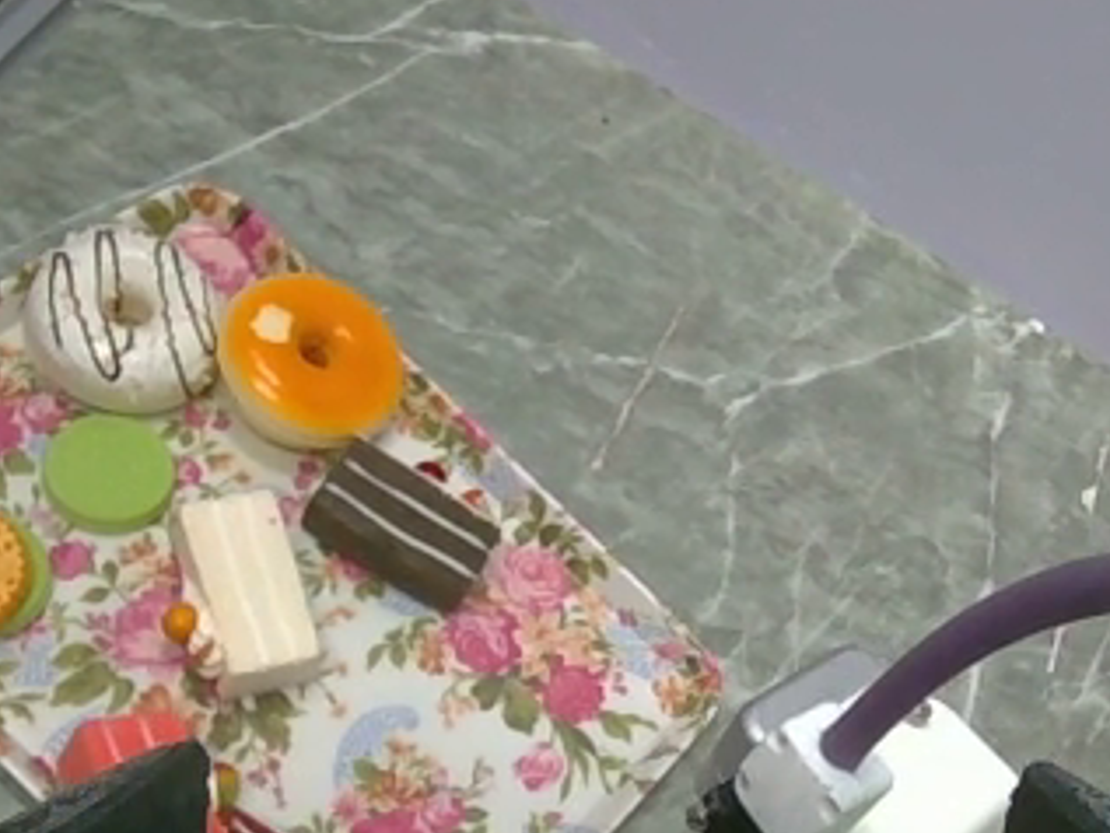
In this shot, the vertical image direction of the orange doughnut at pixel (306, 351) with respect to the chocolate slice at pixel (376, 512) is up.
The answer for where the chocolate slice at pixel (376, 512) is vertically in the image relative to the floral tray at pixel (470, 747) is up.
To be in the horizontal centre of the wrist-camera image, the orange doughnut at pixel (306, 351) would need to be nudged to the right.
